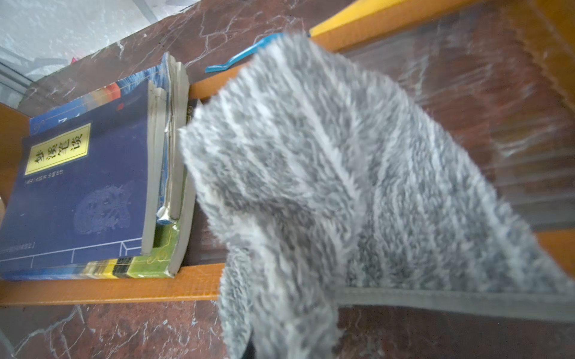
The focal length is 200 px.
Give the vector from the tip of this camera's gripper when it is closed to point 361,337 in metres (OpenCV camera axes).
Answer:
(0.046, 0.035, 0.023)

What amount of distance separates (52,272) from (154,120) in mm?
145

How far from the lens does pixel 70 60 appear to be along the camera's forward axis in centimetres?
43.6

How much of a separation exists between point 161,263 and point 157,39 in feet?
1.133

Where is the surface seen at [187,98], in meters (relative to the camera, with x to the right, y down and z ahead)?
(-0.091, -0.075, 0.196)

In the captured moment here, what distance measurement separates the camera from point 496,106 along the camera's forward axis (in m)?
0.133

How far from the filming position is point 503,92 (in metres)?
0.134

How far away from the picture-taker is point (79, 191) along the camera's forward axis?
17.3 centimetres

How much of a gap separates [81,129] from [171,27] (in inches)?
8.82

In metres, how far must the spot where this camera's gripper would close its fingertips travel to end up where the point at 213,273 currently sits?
0.063

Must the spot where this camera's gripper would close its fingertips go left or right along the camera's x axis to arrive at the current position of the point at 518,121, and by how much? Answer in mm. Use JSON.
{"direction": "right", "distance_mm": 149}

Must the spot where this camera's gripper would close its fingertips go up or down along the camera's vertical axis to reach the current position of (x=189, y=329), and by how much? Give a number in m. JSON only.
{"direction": "down", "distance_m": 0.055}

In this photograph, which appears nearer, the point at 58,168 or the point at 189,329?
the point at 189,329

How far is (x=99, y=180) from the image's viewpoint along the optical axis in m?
0.168

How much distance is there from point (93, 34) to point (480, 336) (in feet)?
2.119

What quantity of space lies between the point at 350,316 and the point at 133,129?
20.6cm

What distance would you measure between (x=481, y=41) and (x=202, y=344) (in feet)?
0.953

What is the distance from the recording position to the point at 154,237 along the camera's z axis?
15.3 centimetres

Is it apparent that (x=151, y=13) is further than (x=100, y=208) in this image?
Yes

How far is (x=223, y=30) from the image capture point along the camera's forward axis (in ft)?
0.888

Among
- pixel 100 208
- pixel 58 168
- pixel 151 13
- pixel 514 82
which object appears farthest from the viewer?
pixel 151 13

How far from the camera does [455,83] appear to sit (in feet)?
0.478

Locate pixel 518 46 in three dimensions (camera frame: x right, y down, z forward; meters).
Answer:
(0.164, -0.086, 0.139)

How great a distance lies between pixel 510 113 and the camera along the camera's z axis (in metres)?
0.129

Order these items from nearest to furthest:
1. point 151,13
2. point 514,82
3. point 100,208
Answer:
point 514,82 < point 100,208 < point 151,13

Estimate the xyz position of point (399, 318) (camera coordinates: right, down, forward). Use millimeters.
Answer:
(68, 73, 115)
